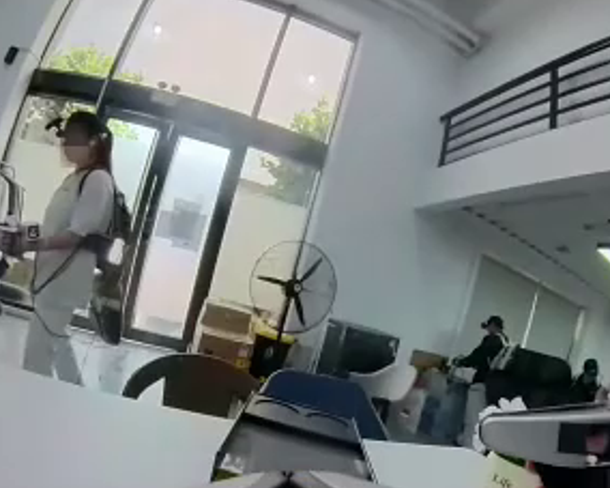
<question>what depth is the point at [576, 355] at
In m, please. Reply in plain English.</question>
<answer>In this image, the depth of the point at [576, 355] is roughly 4.73 m.</answer>
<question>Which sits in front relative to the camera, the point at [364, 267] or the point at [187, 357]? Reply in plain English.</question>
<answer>Weighing the point at [364, 267] against the point at [187, 357] for camera distance, the nearer is the point at [187, 357].</answer>
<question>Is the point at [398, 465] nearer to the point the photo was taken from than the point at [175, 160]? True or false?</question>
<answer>true</answer>
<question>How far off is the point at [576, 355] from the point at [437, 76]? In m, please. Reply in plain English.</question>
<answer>The distance separating the point at [437, 76] and the point at [576, 355] is roughly 5.25 m.</answer>
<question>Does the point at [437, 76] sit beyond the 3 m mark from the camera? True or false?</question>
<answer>true</answer>
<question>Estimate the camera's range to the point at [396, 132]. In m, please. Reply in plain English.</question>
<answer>The camera depth at the point at [396, 132] is 3.99 m.</answer>
